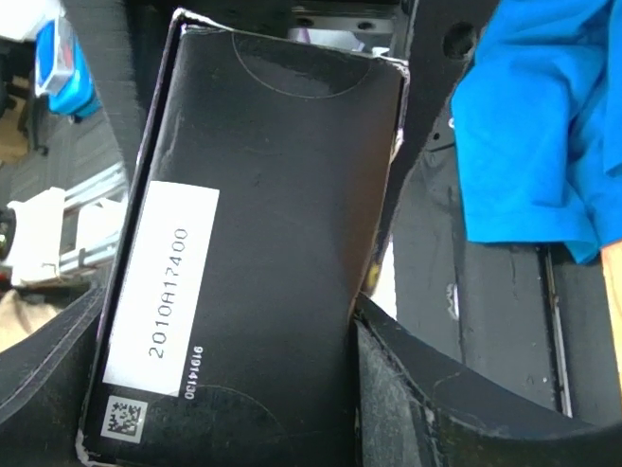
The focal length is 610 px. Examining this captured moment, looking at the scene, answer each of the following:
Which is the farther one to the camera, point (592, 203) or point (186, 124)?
point (592, 203)

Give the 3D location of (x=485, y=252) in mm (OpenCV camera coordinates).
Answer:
(125, 14, 470)

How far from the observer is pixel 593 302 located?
42.3 centimetres

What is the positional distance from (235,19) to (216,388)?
91mm

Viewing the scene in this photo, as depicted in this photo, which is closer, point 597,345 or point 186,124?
point 186,124

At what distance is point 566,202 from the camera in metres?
0.424

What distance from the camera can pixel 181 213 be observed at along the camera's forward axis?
11.7cm

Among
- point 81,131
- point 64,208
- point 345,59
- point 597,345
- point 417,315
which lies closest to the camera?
point 345,59

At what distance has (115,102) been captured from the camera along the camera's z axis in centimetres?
15.5

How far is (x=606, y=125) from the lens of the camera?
41.2 centimetres

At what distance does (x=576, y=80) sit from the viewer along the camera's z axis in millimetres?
431

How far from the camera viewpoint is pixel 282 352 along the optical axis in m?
0.113

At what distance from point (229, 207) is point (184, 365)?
0.103ft

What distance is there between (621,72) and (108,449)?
39.7 cm

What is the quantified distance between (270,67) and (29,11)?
3.211 m

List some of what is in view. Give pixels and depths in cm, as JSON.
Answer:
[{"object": "white label", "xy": [155, 289], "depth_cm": 11.3}]

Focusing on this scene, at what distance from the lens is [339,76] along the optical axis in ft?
0.431

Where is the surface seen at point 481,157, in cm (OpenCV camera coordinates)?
(12.1, -5.5, 46.3)
